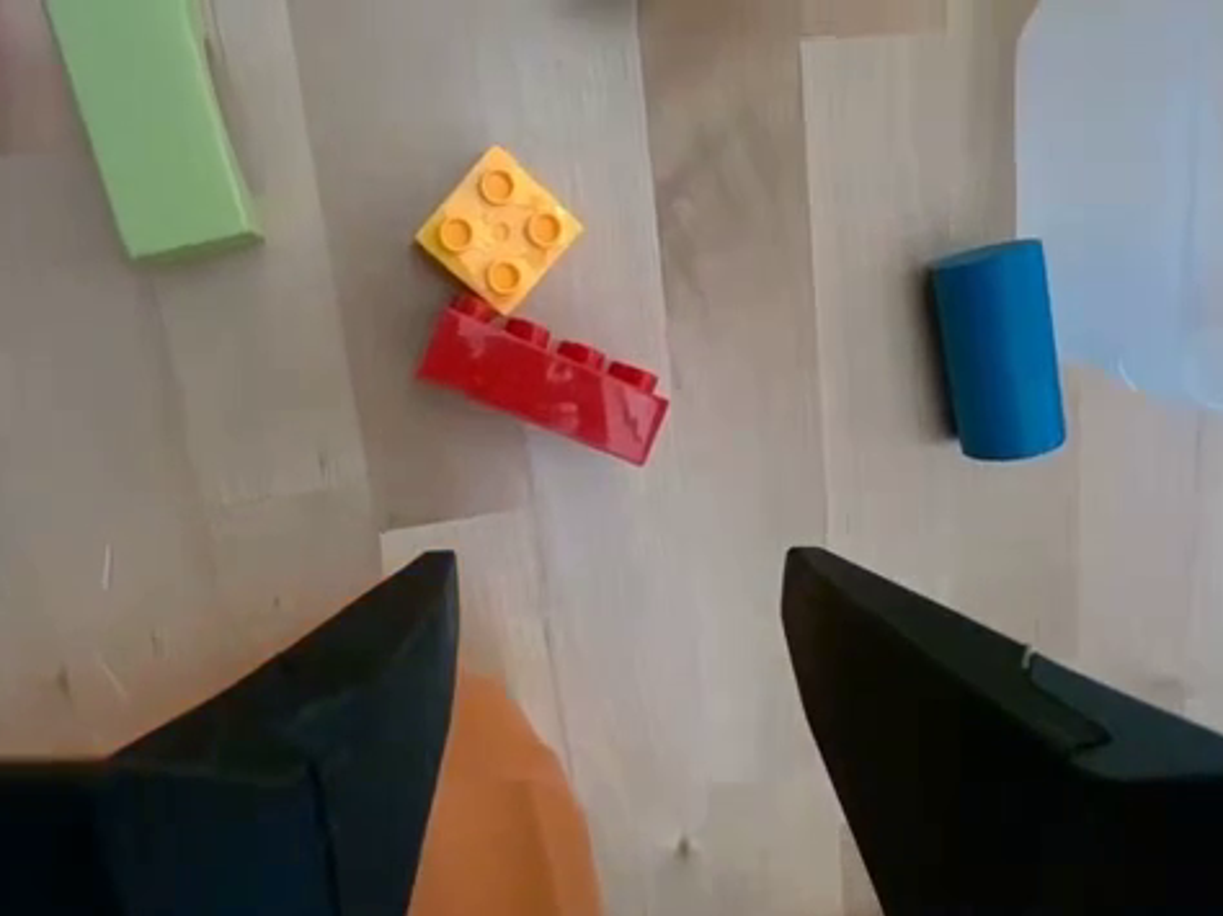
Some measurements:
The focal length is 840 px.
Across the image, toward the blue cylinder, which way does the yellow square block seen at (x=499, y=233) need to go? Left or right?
right
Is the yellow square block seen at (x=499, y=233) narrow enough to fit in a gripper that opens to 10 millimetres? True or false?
false
